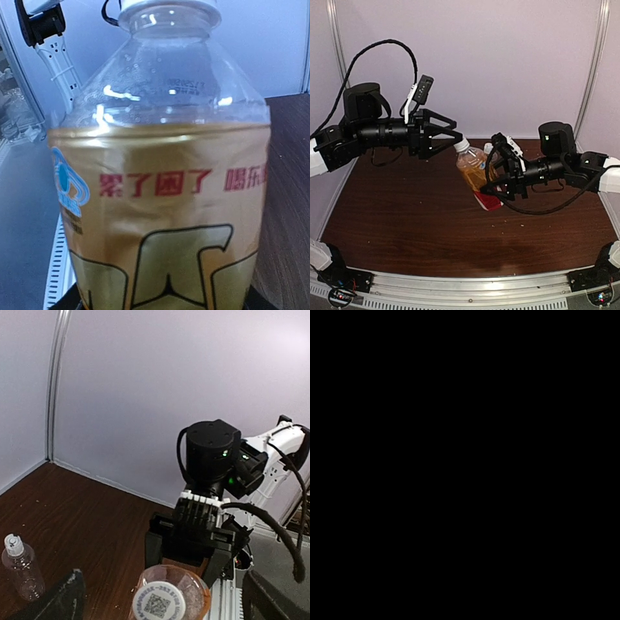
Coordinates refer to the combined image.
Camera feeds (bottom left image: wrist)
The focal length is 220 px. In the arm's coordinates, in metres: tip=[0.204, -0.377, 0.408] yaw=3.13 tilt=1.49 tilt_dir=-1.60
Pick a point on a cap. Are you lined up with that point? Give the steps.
Cap: pixel (157, 604)
Spot straight below the gripper: (154, 603)
Error right in the picture ≈ 0.001 m
Error up in the picture ≈ 0.001 m
Picture right, in the arm's axes = (cos(yaw), sin(yaw)) = (cos(3.13), sin(3.13)) = (-1.000, 0.012)
Picture up, in the arm's axes = (-sin(yaw), cos(yaw)) = (-0.012, -1.000)
Move = error right · picture right + error up · picture up = 0.001 · (-1.000, 0.012) + 0.001 · (-0.012, -1.000) = (-0.001, -0.001) m
Goal = tip + move = (0.204, -0.377) + (-0.001, -0.001) = (0.203, -0.378) m
Distance to move = √((-0.001)² + (-0.001)²) = 0.001 m
Lined up (within 0.02 m)? 0.001 < 0.02, so yes
